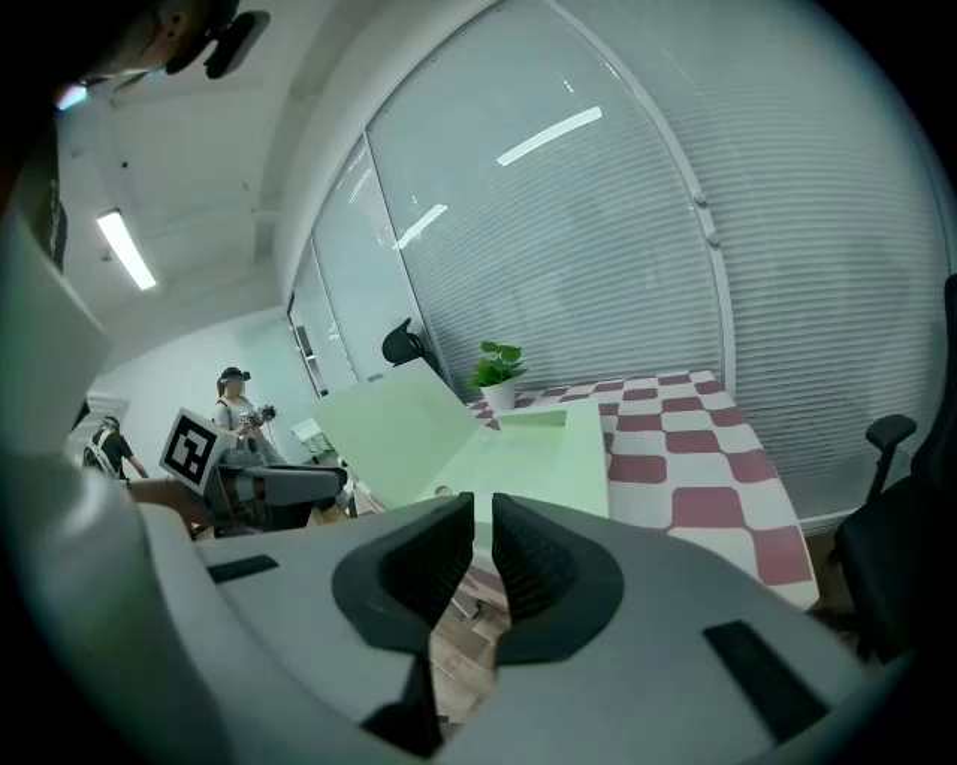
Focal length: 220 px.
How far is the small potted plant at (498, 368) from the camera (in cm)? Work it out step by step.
True size ~ 18.2 cm
Edges: (488, 403), (505, 346)
Size in pixels = sqrt((505 - 488)**2 + (403 - 346)**2) = 59 px
Distance from the camera = focal length * true size / size in pixels = 220 * 18.2 / 59 = 67.9 cm
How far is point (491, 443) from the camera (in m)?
0.519
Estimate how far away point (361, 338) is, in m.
1.475
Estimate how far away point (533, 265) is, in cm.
67.8
